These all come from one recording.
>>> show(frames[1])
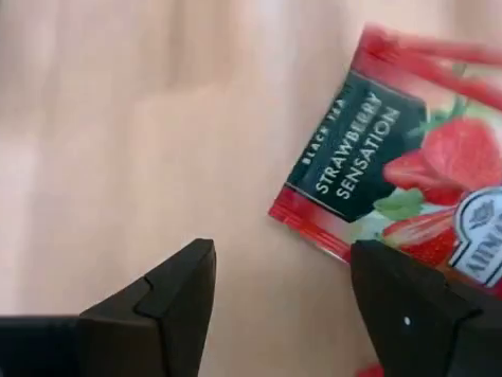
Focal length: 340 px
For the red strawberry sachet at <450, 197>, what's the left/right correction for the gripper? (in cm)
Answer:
5.0 centimeters right
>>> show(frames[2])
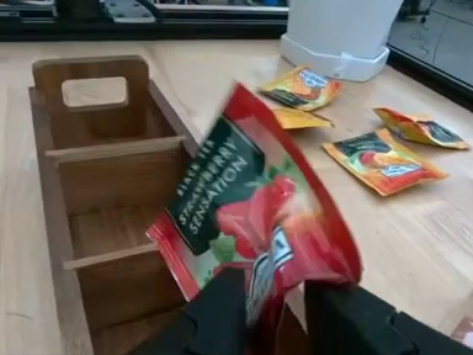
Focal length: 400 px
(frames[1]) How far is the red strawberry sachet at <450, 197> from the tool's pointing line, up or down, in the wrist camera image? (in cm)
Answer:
1.7 centimeters up
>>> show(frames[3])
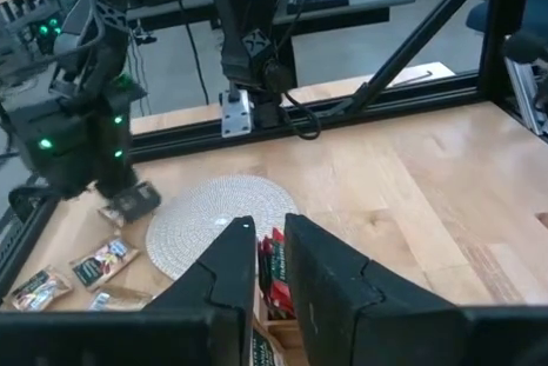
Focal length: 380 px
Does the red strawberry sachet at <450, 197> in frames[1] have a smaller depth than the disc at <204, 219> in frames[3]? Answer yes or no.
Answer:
yes
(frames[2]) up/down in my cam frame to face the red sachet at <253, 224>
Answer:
up
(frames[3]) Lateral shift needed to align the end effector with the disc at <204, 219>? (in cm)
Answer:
4.5 centimeters left
